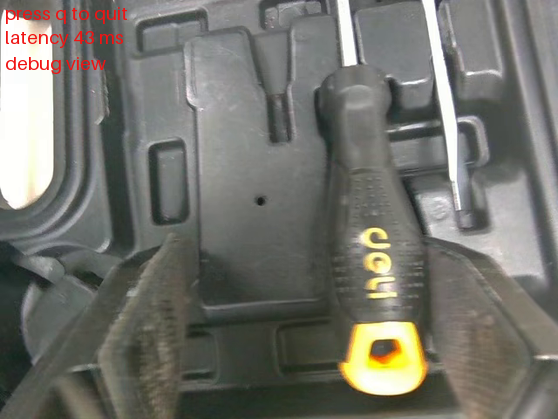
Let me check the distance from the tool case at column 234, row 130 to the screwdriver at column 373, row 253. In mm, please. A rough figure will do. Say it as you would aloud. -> fifty-nine millimetres
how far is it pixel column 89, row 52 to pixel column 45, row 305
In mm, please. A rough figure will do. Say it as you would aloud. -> eighty-six millimetres
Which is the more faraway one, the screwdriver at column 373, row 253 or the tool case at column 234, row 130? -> the tool case
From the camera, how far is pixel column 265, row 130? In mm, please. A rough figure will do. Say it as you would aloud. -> one hundred nine millimetres
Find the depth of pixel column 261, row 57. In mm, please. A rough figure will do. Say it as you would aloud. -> one hundred eighteen millimetres
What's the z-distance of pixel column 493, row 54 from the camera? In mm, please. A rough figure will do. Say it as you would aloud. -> one hundred three millimetres
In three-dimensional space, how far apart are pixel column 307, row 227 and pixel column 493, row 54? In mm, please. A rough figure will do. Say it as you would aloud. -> seventy-eight millimetres
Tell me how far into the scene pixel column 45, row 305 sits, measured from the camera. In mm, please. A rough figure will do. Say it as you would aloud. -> one hundred ten millimetres
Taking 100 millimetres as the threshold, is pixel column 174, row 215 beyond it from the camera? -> yes
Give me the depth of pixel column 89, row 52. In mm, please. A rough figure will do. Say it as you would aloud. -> one hundred sixteen millimetres
